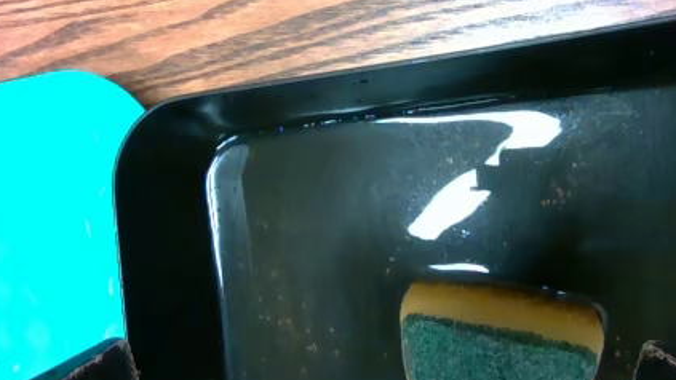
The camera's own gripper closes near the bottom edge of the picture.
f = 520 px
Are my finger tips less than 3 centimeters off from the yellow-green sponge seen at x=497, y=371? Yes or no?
No
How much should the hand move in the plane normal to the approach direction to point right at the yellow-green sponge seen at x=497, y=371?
Right by 3.0 centimeters / down by 3.0 centimeters
